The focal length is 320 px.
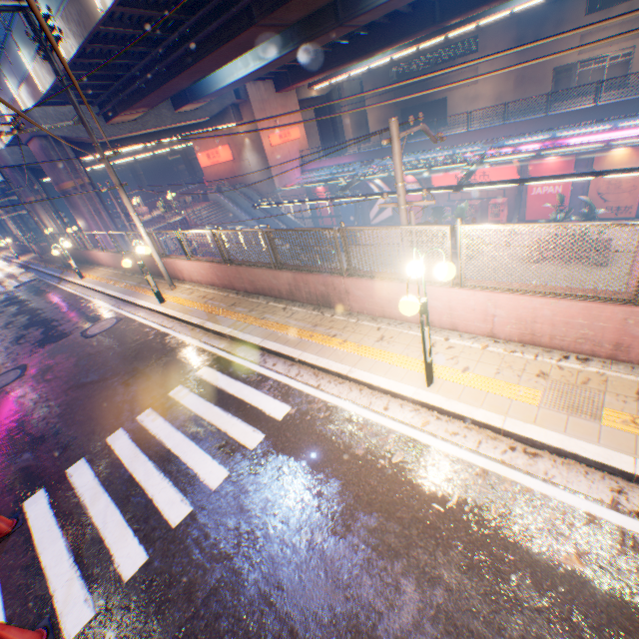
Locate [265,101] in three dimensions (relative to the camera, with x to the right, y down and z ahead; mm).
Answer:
(-5261, -21093, 30891)

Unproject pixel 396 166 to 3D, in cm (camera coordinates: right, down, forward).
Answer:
(184, -364, 758)

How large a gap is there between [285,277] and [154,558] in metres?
6.67

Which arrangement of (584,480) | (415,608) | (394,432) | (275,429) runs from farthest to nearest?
(275,429) > (394,432) > (584,480) > (415,608)

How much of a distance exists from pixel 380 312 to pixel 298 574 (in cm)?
521

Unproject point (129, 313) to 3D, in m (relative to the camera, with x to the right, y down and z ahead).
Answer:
(-7.67, -0.26, 12.88)

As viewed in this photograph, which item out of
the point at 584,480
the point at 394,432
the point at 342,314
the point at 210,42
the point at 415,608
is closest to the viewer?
the point at 415,608

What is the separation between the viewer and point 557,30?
106ft

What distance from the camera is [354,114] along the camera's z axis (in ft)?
167

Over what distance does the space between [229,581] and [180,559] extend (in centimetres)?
85

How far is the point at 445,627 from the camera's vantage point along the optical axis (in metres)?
3.16

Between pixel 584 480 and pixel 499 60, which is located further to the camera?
pixel 499 60

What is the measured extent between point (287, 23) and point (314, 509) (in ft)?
53.7

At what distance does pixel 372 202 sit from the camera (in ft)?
105

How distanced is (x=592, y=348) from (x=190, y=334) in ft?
31.6

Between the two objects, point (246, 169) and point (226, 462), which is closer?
point (226, 462)

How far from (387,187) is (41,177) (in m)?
33.9

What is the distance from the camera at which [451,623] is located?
3.17m

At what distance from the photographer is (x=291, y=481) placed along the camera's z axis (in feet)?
16.0

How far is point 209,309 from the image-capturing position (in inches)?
421

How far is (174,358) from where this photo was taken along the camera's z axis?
8898 millimetres

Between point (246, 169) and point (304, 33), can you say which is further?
point (246, 169)

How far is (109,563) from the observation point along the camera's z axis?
14.8ft
